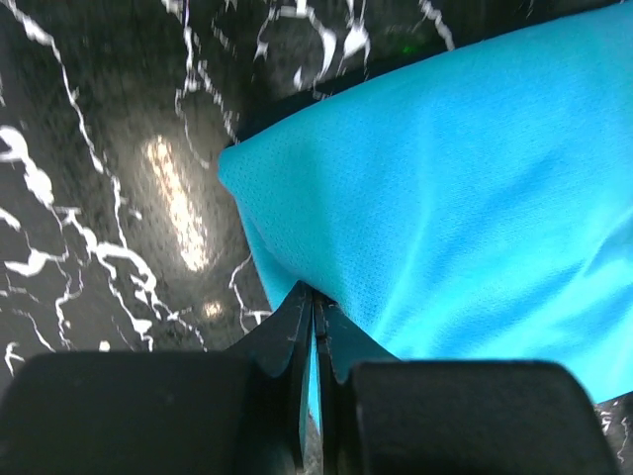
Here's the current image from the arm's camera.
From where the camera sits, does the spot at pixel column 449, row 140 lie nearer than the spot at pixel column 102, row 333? Yes
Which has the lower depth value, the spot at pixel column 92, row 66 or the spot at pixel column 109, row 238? The spot at pixel column 92, row 66 is closest.
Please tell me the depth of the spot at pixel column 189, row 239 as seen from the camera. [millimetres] Roughly 159 mm from the viewpoint.
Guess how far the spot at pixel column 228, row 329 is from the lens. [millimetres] 179 mm.
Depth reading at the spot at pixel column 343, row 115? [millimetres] Roughly 125 mm.
